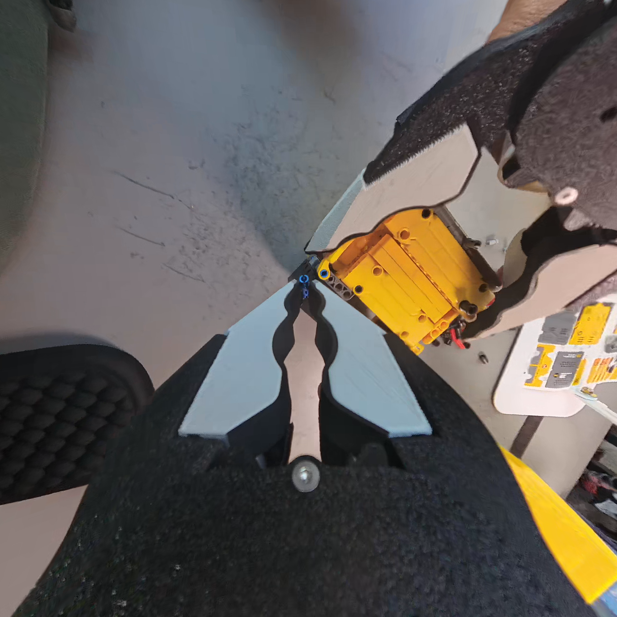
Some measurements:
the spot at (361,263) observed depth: 16.2 centimetres
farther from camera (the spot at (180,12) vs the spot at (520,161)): The spot at (180,12)
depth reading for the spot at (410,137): 9.7 centimetres
